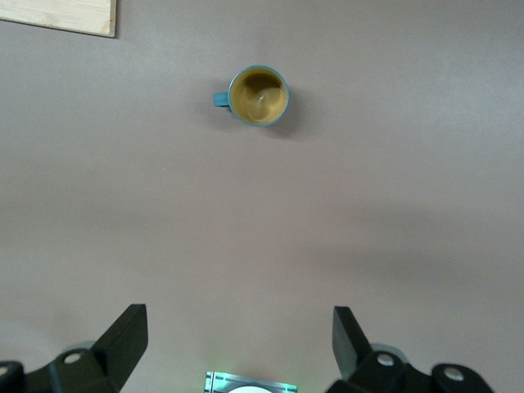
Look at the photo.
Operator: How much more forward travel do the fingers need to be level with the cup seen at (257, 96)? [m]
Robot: 0.381 metres from the fingertips.
